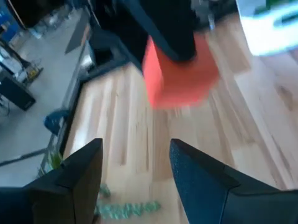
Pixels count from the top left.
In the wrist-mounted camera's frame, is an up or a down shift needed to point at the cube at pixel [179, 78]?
Up
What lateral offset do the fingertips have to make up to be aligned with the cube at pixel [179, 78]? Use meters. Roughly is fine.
Right by 0.02m
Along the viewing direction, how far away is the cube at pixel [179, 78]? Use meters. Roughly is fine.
0.10m
